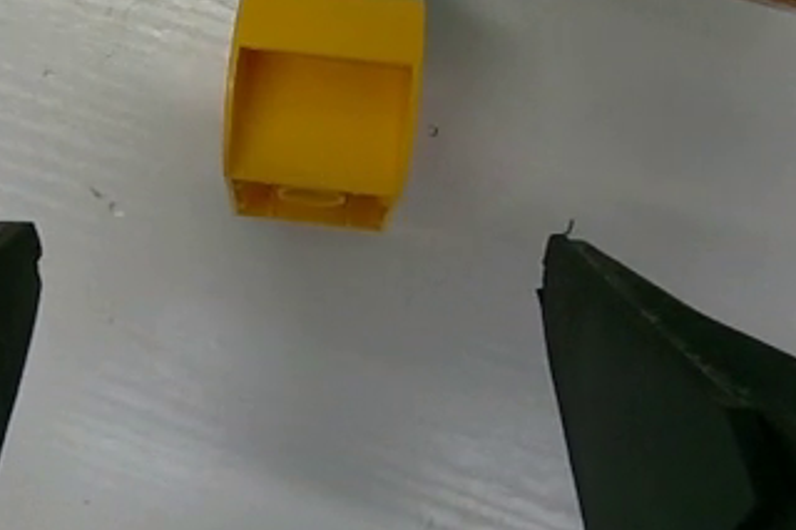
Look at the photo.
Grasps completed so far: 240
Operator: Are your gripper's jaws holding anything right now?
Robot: No, there is nothing between the tips of my jaws.
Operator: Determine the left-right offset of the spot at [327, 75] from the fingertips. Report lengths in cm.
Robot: 0.6 to the right
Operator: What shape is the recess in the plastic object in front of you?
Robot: The recess is roughly rectangular.
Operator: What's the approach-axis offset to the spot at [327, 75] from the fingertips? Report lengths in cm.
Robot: 3.6
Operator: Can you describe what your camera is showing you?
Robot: I see a yellow plastic object with a hollow in it, lying on a pale, slightly shiny surface with a few small specks. Two dark gripper jaws come in from the left and right edges, and a bit of something brownish shows at the top right corner.
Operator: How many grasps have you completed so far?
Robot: 240 grasps.
